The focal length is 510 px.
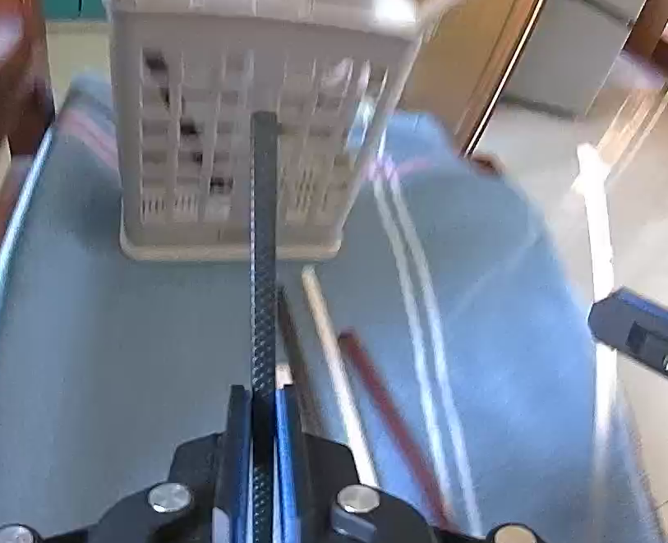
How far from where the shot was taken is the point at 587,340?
1.066 ft

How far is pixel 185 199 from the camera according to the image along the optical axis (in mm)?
259

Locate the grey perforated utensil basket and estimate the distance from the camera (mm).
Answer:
[257,75], 210 mm

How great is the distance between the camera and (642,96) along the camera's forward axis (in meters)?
2.811

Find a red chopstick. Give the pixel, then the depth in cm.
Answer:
[377,395], 26.2 cm

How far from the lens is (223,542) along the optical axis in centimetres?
6.9

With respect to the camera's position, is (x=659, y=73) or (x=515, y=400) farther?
(x=659, y=73)

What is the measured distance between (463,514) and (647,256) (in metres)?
1.669

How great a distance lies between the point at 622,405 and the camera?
307 millimetres

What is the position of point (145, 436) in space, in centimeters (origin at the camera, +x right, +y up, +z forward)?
(-8.5, -7.6, 21.2)

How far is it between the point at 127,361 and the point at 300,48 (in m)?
0.170

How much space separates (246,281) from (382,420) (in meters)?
0.110

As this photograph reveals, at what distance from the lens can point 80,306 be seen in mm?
241

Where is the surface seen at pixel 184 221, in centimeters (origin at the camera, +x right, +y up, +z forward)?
(-8.3, 2.8, 27.2)

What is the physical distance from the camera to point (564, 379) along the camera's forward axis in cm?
30.0

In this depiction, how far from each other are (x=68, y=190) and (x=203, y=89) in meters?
0.117

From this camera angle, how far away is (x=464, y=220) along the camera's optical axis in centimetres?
35.8

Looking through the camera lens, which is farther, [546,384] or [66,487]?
[546,384]

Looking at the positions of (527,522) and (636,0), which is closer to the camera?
(527,522)

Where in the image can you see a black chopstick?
(264,239)
